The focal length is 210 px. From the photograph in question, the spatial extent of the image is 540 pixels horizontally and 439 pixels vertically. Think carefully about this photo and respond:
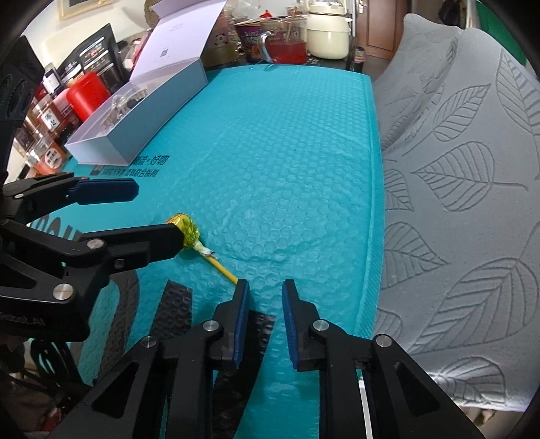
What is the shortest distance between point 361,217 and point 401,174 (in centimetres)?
20.9

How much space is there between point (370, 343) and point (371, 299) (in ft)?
0.17

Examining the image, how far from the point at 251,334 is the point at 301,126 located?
19.7 centimetres

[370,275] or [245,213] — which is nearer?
[370,275]

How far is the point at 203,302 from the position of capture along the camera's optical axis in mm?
133

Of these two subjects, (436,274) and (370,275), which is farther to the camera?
(436,274)

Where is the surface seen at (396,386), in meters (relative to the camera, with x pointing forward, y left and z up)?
(0.042, -0.041, -0.049)

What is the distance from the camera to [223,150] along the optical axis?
0.655 feet

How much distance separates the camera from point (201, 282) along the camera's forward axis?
14.0cm

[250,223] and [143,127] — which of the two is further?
[143,127]

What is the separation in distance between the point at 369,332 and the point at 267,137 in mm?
193

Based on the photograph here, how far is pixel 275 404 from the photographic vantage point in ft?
0.31

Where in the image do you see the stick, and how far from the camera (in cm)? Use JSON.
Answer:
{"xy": [219, 265], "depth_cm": 14.3}

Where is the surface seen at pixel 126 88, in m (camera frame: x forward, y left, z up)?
(0.323, 0.329, 0.334)

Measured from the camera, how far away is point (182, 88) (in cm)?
26.2

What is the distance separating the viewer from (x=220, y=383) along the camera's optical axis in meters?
0.10

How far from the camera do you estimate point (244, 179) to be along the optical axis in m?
0.18

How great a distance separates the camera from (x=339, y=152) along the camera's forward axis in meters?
0.17
